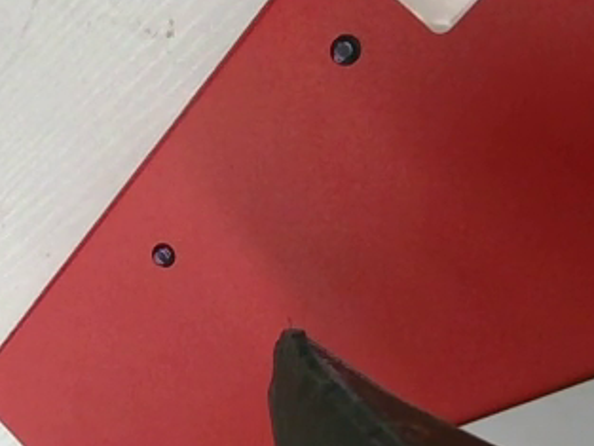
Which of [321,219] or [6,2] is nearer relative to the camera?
[321,219]

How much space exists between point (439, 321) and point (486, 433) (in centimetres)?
3.4

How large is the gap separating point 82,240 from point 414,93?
12.0 cm

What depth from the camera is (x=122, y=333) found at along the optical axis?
277 mm

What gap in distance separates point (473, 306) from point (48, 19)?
17.2 centimetres

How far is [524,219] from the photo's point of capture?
8.79 inches

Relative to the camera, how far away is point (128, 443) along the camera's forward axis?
28.9 centimetres

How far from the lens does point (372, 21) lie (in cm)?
22.3

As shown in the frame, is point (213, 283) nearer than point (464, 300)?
No

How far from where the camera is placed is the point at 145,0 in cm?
26.8

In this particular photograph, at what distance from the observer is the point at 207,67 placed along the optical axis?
0.867 feet

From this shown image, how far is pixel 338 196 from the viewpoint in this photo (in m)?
0.238

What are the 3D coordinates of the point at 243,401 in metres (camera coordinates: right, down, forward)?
(-0.018, 0.058, 0.267)

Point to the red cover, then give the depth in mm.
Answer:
(538, 156), 218 mm

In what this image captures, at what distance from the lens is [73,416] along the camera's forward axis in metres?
0.295

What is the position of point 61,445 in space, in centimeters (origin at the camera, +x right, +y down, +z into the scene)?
(-9.0, 8.5, 30.1)

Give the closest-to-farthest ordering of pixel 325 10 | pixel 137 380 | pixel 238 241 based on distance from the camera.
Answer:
pixel 325 10, pixel 238 241, pixel 137 380

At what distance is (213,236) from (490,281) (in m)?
0.080
